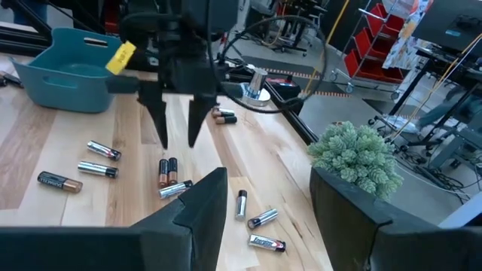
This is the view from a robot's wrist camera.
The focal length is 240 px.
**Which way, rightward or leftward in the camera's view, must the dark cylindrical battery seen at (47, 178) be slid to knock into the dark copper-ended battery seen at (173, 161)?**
rightward

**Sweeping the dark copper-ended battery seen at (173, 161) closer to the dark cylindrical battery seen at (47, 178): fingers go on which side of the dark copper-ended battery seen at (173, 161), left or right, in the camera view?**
right

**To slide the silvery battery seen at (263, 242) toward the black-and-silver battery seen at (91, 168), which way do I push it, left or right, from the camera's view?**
left

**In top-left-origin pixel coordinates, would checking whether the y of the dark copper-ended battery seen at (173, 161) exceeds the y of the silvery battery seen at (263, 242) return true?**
no

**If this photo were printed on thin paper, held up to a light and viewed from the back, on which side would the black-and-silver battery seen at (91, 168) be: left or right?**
right

